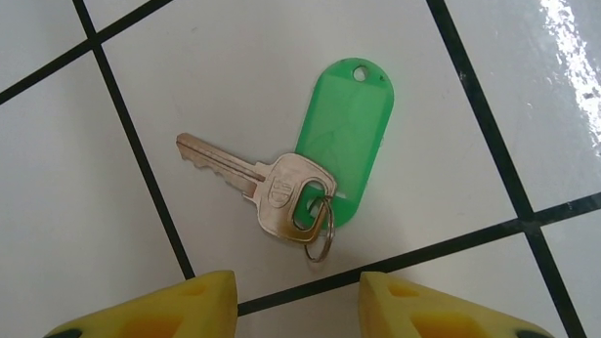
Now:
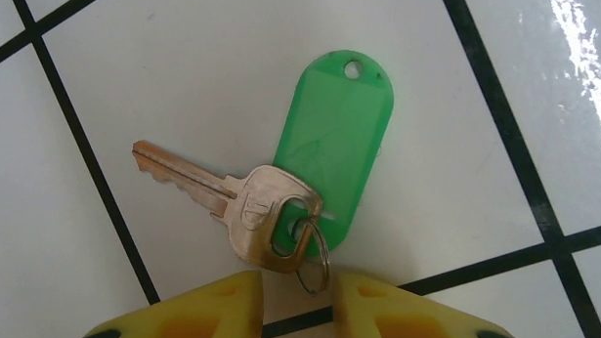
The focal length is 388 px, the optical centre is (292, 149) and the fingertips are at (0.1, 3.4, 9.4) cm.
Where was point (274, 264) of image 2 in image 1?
[295, 237]
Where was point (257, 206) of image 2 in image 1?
[282, 188]
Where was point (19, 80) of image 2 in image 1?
[80, 81]
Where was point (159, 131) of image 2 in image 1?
[199, 125]
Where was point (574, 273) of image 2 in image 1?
[542, 244]
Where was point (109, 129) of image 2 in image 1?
[156, 124]
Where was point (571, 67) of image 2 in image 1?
[537, 74]
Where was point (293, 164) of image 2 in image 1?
[312, 152]
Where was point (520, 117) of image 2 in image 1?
[497, 114]
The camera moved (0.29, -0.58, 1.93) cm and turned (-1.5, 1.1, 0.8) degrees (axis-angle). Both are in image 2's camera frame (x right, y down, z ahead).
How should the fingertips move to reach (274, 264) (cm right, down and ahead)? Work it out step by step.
Same point in image 1: (295, 237)
Lens distortion: small
Corrected for the turn = (295, 237) rotated by (1.5, -1.1, -0.8) degrees = (289, 226)
Disparity in y = 226 − 264 = -38 px
Pixels from centre = 226 − 149 = 77 px
Depth = (focal length × move down − pixels from centre × move ahead) ÷ disparity = (388 × (-0.58) − 77 × 1.93) ÷ (-38) = (-225.04 − 148.61) ÷ (-38) = -373.65 ÷ (-38) = 9.8 cm
Right of the camera = (x − centre x) × depth ÷ focal length = (274 − 292) × 9.8 ÷ 388 = -0.5 cm
Down from the camera = (y − centre y) × depth ÷ focal length = (264 − 149) × 9.8 ÷ 388 = 2.9 cm
From the fingertips = (right, down, depth) − fingertips = (-0.5, 2.9, 9.8) − (0.1, 3.4, 9.4) = (-0.6, -0.5, 0.4) cm
Between the fingers? maybe
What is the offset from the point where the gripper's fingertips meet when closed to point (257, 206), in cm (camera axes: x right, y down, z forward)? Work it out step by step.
Same point in image 1: (282, 188)
Lens distortion: small
Corrected for the turn = (282, 188) rotated by (1.5, -1.1, -0.8) degrees = (275, 178)
Disparity in y = 178 − 206 = -28 px
Pixels from centre = 178 − 149 = 29 px
Depth = (focal length × move down − pixels from centre × move ahead) ÷ disparity = (388 × (-0.58) − 29 × 1.93) ÷ (-28) = (-225.04 − 55.97) ÷ (-28) = -281.01 ÷ (-28) = 10.0 cm
Right of the camera = (x − centre x) × depth ÷ focal length = (257 − 292) × 10.0 ÷ 388 = -0.9 cm
Down from the camera = (y − centre y) × depth ÷ focal length = (206 − 149) × 10.0 ÷ 388 = 1.5 cm
From the fingertips = (right, down, depth) − fingertips = (-0.9, 1.5, 10.0) − (0.1, 3.4, 9.4) = (-1.0, -1.9, 0.6) cm
Between the fingers? maybe
